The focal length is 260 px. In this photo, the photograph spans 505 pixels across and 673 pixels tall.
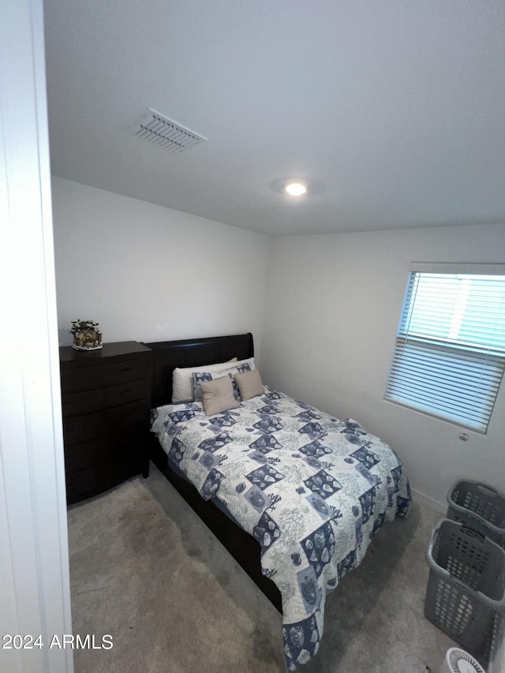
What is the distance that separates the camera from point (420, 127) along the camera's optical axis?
985 millimetres

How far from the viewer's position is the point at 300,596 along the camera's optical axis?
1.28 meters

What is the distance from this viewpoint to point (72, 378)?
186cm

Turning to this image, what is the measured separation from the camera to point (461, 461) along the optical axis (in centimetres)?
225

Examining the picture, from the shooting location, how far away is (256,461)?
189 cm

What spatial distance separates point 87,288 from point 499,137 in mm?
2700

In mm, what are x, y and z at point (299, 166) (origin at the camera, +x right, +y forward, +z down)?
(247, 1391, -898)

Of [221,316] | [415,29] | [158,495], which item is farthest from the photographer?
[221,316]

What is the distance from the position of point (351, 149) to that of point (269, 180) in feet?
1.84

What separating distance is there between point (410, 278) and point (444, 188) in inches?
42.5

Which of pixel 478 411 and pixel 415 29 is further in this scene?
pixel 478 411

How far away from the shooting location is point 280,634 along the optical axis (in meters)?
1.42

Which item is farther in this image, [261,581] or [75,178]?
[75,178]

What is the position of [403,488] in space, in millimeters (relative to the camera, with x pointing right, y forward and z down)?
(1214, 2121, 1224)

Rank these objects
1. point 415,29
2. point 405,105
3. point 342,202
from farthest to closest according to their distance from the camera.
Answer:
point 342,202 > point 405,105 > point 415,29

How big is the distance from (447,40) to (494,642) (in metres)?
2.57

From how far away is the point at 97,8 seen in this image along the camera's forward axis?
0.67 meters

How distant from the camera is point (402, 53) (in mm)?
711

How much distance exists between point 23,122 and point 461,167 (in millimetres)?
1642

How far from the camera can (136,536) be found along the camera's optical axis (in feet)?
6.15

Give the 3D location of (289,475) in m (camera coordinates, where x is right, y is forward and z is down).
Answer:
(0.25, 1.78, 0.94)

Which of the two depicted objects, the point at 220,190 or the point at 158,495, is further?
the point at 158,495

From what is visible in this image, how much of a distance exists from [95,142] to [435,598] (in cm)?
311
